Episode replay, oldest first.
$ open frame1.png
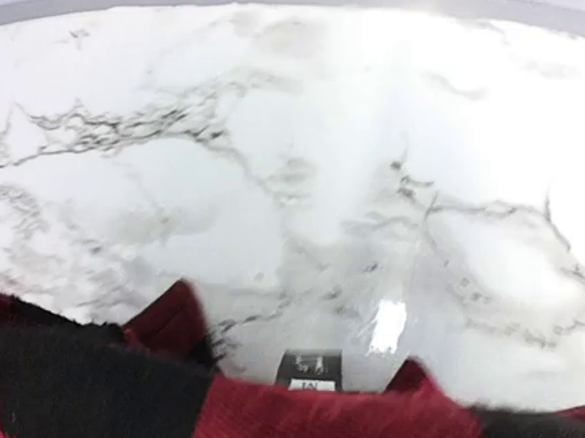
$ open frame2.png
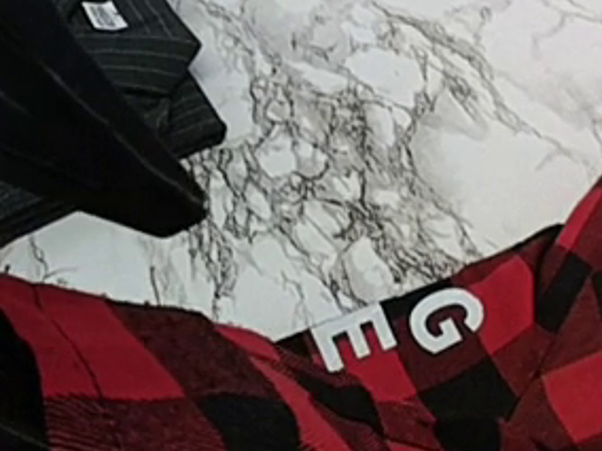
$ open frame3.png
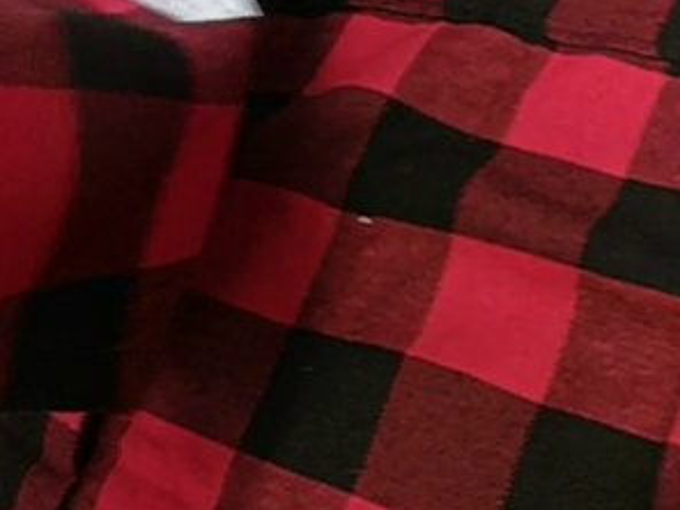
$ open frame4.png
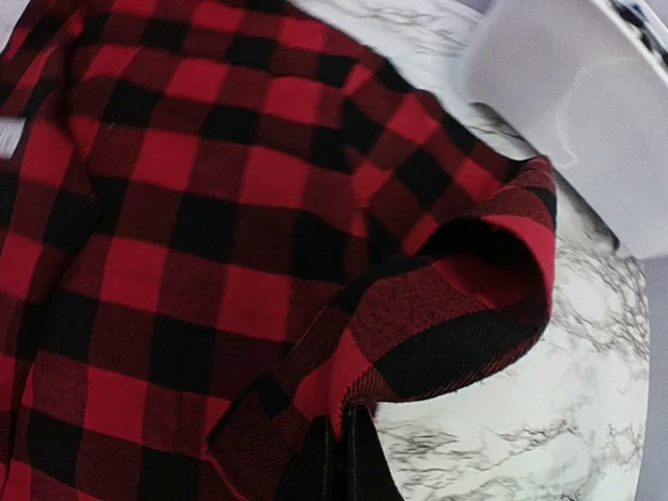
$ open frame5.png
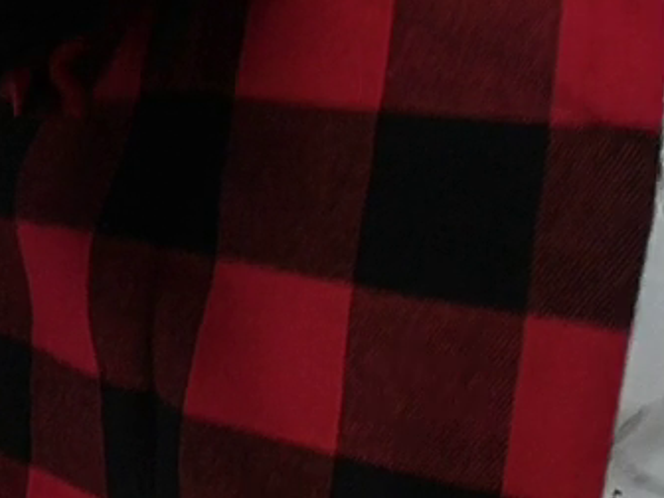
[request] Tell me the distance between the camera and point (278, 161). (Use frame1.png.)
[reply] approximately 0.159m
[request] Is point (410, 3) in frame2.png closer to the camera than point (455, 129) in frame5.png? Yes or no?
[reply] no
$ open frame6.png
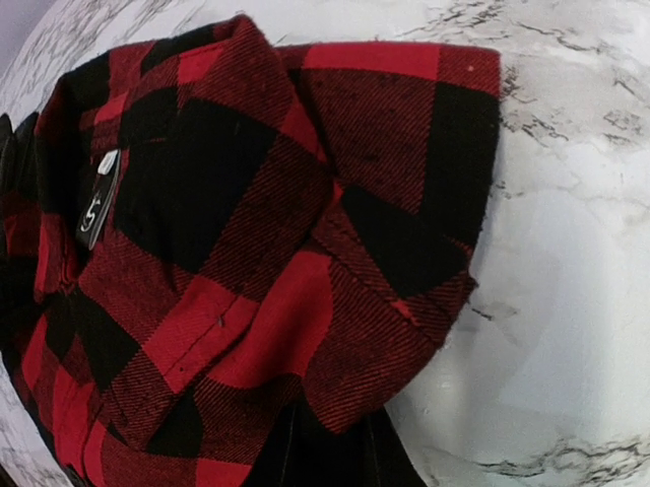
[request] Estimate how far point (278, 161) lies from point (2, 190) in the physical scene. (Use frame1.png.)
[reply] approximately 0.127m
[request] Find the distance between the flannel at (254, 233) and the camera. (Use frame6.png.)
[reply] approximately 0.085m
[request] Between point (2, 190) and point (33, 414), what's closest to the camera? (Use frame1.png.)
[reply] point (33, 414)
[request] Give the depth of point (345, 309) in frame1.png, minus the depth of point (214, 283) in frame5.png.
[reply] -0.028m
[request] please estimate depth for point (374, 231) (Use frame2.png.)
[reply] approximately 0.398m
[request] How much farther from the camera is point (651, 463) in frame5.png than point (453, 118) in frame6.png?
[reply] 0.041m
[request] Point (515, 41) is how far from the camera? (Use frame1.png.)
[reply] approximately 0.159m
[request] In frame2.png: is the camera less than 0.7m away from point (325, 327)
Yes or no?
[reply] yes
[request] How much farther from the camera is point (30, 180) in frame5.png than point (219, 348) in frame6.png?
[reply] 0.109m
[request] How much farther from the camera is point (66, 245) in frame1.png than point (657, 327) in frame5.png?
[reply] 0.040m
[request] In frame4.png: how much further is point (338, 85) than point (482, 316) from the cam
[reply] approximately 0.172m
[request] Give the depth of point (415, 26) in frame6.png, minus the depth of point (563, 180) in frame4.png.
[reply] -0.212m
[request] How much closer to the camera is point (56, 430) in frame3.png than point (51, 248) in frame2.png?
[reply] 0.158m
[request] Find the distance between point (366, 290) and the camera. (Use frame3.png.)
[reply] approximately 0.228m
